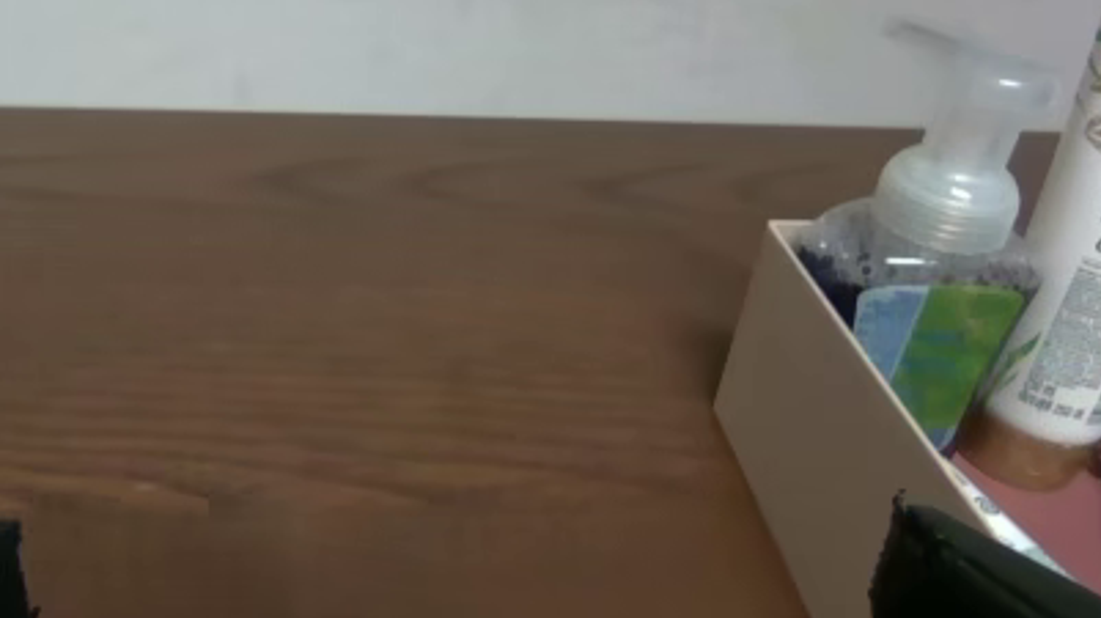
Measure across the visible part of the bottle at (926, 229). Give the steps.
Actual size ≈ 6.3 cm
Edge pixels: (862, 200), (1040, 281)
Size in the image = √((1040 − 862)² + (281 − 200)²) = 196 px
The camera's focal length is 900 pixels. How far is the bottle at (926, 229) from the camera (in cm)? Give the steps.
Depth = focal length × actual size ÷ size in the image = 900 × 6.3 ÷ 196 = 28.9 cm
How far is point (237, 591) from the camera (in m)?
0.284
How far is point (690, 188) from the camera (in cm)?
55.3
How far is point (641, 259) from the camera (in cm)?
47.8
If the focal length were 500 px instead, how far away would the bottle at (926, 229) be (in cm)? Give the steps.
Depth = focal length × actual size ÷ size in the image = 500 × 6.3 ÷ 196 = 16.1 cm
